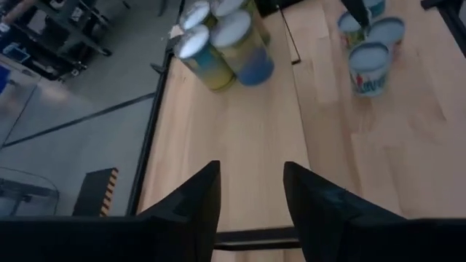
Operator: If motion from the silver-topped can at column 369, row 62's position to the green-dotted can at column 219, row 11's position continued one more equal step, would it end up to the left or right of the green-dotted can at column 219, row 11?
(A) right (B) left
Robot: (B)
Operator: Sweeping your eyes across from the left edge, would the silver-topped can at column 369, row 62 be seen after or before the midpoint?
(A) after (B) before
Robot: (A)
